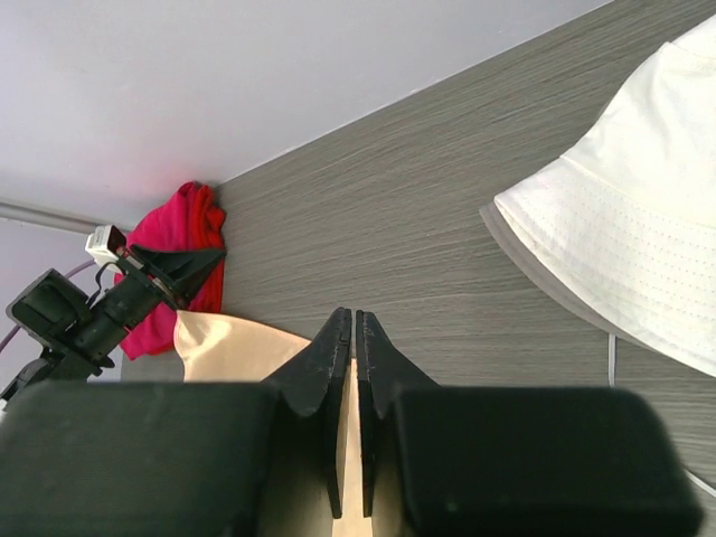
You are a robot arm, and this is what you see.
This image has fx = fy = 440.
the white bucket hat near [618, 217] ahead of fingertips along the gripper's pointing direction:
9.2 centimeters
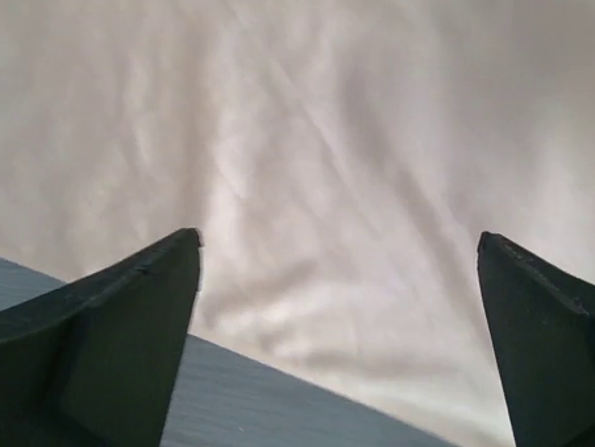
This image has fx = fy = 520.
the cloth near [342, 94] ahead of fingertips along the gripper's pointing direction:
9.8 centimeters
